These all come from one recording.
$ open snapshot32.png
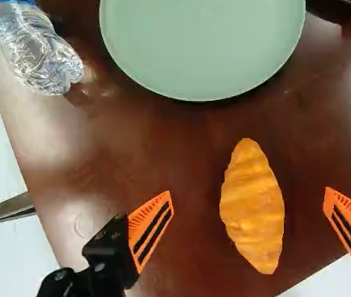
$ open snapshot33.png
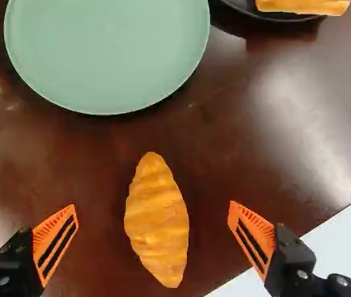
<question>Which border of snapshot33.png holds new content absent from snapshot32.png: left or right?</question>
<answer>right</answer>
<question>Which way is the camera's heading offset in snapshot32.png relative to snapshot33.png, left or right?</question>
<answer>left</answer>
